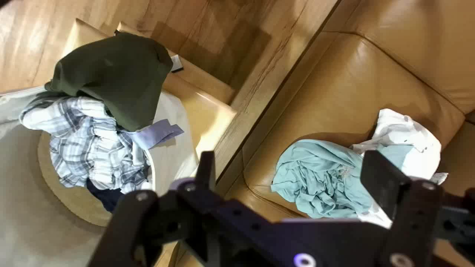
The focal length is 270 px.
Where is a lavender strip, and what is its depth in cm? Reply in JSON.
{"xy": [157, 134], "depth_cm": 48.5}
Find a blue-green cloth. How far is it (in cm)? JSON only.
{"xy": [319, 174], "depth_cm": 82.4}
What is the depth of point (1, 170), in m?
0.552
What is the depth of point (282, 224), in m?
0.083
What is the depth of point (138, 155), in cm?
53.2
